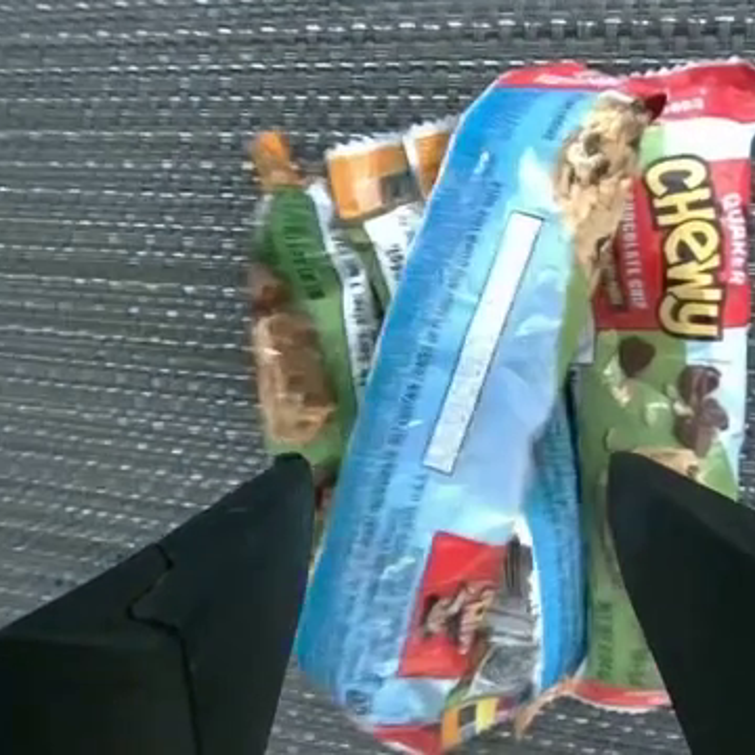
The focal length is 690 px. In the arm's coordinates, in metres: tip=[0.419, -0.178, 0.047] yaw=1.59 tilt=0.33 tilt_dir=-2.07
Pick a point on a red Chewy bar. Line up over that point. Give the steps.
Red Chewy bar: pixel (678, 275)
Where the gripper would land: (486, 470)
Error right in the picture ≈ 0.031 m
Error up in the picture ≈ 0.032 m
Picture right, in the arm's axes = (cos(yaw), sin(yaw)) = (cos(1.59), sin(1.59)) = (-0.019, 1.000)
Picture up, in the arm's axes = (-sin(yaw), cos(yaw)) = (-1.000, -0.019)
Move = error right × picture right + error up × picture up = 0.031 × (-0.019, 1.000) + 0.032 × (-1.000, -0.019) = (-0.033, 0.030) m
Target = tip + move = (0.419, -0.178) + (-0.033, 0.030) = (0.386, -0.148) m
Length of the move = √((-0.033)² + 0.030²) = 0.045 m
Lined up before the move (within 0.02 m)? 0.045 ≥ 0.02, so no
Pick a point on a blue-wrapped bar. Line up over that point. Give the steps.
Blue-wrapped bar: pixel (468, 399)
Where the gripper would land: (486, 470)
Error right in the picture ≈ -0.004 m
Error up in the picture ≈ 0.013 m
Picture right, in the arm's axes = (cos(yaw), sin(yaw)) = (cos(1.59), sin(1.59)) = (-0.019, 1.000)
Picture up, in the arm's axes = (-sin(yaw), cos(yaw)) = (-1.000, -0.019)
Move = error right × picture right + error up × picture up = -0.004 × (-0.019, 1.000) + 0.013 × (-1.000, -0.019) = (-0.013, -0.004) m
Target = tip + move = (0.419, -0.178) + (-0.013, -0.004) = (0.406, -0.182) m
Length of the move = √((-0.013)² + (-0.004)²) = 0.014 m
Lined up before the move (within 0.02 m)? 0.014 < 0.02, so yes
